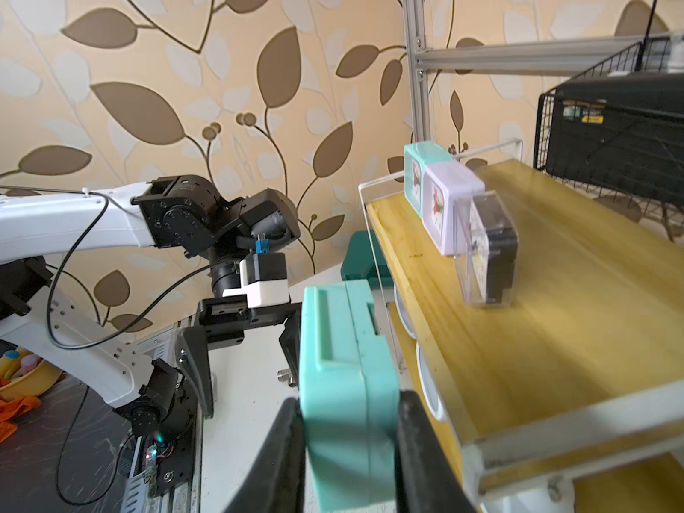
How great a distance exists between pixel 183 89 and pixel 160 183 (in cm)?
34.1

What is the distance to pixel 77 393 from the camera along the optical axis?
71.2 cm

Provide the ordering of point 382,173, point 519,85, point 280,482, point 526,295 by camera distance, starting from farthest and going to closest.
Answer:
point 382,173 → point 519,85 → point 526,295 → point 280,482

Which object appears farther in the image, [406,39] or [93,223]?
[406,39]

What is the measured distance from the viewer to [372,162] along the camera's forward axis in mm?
799

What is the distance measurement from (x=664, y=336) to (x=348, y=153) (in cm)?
69.0

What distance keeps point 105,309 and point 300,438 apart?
892mm

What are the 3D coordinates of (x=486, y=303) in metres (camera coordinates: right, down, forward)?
(0.103, 0.031, 0.203)

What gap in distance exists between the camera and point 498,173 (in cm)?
34.1

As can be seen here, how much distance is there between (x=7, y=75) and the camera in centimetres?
49.3

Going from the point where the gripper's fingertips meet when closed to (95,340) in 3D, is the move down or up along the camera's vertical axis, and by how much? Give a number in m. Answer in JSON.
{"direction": "down", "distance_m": 0.065}

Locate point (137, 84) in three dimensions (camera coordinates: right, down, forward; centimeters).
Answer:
(-39.2, -30.8, 55.0)

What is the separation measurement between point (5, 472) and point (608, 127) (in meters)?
1.12

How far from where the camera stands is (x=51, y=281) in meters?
0.39

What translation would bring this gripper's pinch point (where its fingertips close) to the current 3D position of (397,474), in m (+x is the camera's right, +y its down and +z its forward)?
(0.013, 0.006, -0.018)

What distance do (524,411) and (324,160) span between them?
685mm

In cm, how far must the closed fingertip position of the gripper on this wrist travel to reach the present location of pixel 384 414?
1.8

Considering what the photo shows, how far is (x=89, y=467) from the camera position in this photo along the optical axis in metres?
0.56

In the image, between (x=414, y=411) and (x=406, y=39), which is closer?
(x=414, y=411)

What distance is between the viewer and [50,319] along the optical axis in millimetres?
381

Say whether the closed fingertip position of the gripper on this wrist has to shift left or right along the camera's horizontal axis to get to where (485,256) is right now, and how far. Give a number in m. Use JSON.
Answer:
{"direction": "right", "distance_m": 0.092}

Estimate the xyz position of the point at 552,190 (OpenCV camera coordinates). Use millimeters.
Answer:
(215, -64, 290)

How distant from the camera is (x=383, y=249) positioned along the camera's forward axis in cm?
28.7

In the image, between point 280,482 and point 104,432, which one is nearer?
point 280,482

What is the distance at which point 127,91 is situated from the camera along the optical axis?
0.55m

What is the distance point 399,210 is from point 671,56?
0.813 ft

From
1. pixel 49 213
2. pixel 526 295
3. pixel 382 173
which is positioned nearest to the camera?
pixel 526 295
